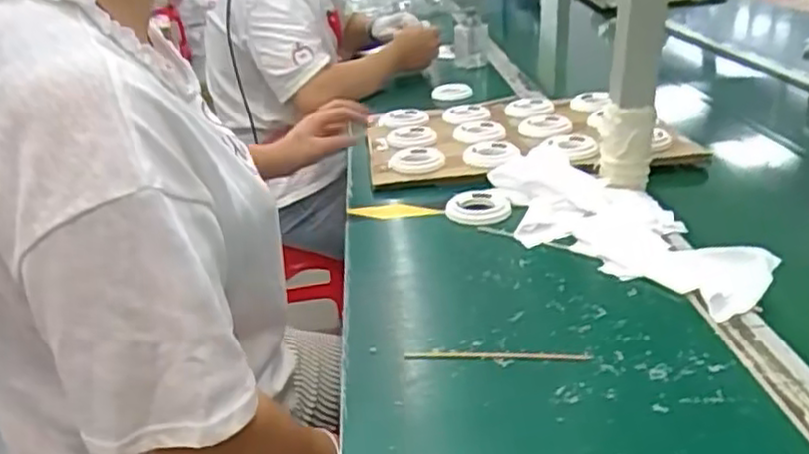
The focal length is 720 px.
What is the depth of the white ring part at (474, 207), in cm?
84.1
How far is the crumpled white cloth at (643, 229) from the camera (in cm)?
76.1
